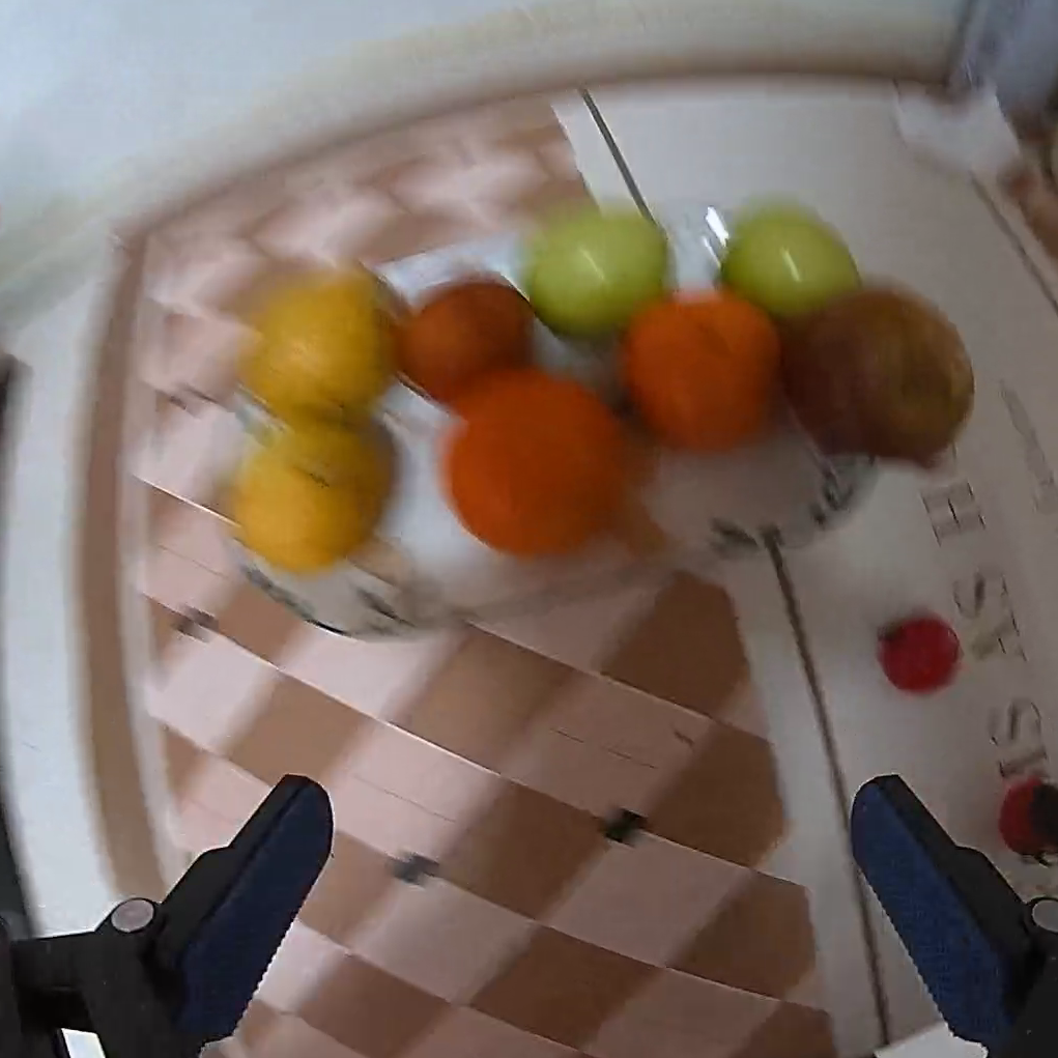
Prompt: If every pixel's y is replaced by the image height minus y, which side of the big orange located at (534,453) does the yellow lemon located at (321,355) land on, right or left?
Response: left

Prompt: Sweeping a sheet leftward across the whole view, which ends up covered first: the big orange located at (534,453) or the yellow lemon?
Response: the big orange

